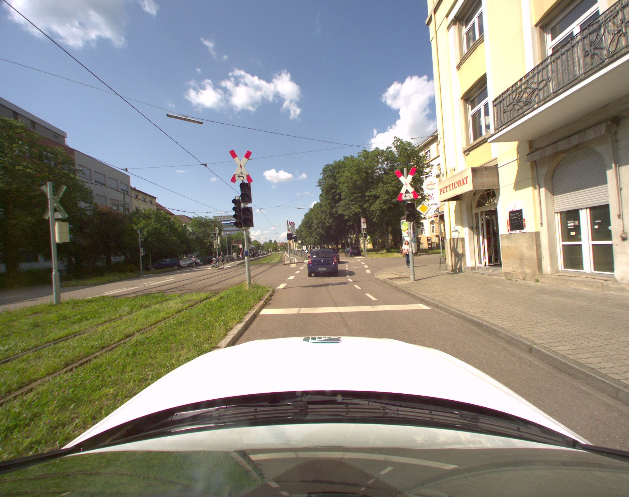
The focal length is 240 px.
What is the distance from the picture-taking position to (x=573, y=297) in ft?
16.5

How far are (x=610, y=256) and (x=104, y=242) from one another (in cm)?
3688

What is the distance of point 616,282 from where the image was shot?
5.14 m

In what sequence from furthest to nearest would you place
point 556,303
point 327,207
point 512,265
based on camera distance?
point 327,207 → point 512,265 → point 556,303

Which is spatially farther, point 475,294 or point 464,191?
point 464,191

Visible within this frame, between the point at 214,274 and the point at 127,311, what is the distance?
11813mm

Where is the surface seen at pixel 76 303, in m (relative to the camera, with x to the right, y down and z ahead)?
(-8.96, 2.06, 8.71)

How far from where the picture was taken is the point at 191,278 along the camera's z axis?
16.4m

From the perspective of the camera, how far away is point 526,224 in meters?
7.19

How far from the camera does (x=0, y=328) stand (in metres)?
5.83

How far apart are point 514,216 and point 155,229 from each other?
3412cm

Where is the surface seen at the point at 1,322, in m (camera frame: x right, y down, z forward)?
(-8.72, 2.04, 6.47)

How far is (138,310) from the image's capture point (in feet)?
22.8

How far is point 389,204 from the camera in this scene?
25.9 metres

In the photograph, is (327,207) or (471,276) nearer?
(471,276)

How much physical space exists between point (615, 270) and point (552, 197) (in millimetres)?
2362

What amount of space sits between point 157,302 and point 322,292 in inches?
220

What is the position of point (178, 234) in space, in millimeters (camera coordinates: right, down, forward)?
(-26463, -2325, 44379)

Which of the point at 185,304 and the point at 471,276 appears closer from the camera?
the point at 185,304

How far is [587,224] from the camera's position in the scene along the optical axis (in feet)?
19.5

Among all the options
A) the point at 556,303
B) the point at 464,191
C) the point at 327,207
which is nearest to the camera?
the point at 556,303

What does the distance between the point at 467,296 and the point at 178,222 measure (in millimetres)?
51030

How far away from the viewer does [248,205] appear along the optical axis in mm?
9007
